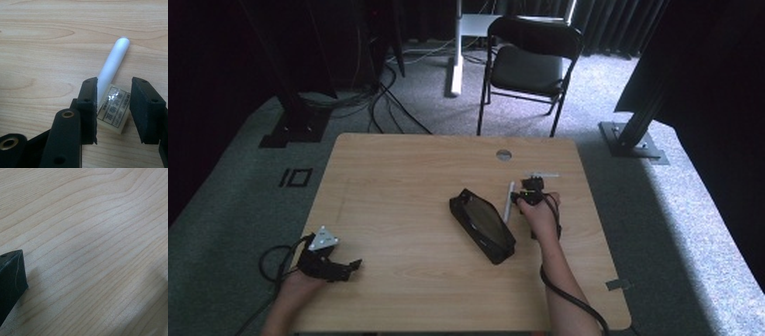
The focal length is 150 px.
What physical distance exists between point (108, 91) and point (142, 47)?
0.188ft

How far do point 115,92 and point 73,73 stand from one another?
49 millimetres

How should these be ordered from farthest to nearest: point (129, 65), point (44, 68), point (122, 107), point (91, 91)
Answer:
point (44, 68) > point (129, 65) > point (122, 107) > point (91, 91)

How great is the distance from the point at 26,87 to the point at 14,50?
0.053 metres

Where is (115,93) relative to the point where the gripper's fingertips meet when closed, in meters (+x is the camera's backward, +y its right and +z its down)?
(-0.002, 0.004, 0.001)

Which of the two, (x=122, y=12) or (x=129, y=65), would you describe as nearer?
(x=129, y=65)

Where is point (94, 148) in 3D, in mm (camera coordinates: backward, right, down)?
(-114, 8, 49)

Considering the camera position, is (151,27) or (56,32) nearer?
(151,27)

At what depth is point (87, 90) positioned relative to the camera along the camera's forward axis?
8.5cm

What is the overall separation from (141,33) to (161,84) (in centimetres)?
5.7

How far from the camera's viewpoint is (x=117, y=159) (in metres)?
0.107

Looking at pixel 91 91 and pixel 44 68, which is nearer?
pixel 91 91

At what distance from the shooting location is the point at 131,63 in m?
0.134

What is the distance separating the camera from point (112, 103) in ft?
0.363

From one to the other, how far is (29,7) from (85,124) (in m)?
0.189

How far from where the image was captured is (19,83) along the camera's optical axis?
0.158 m

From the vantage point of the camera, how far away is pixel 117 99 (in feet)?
0.364

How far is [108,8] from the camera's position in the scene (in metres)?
0.169

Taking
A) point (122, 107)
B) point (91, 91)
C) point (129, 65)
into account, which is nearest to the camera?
point (91, 91)

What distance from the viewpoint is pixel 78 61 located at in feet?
0.493

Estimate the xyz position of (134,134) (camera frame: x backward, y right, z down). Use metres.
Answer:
(-0.111, 0.038, 0.037)

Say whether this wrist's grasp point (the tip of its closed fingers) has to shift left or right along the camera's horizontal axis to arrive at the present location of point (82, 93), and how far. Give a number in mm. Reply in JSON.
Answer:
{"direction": "left", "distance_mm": 21}

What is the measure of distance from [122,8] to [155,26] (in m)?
0.043

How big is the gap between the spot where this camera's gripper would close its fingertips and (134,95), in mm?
18

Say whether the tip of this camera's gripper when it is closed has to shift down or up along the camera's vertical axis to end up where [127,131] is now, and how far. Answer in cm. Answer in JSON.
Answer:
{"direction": "down", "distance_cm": 2.9}

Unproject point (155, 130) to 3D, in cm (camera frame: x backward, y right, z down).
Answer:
(-7.3, 3.6, 2.3)

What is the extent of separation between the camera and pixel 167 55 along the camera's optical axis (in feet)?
0.420
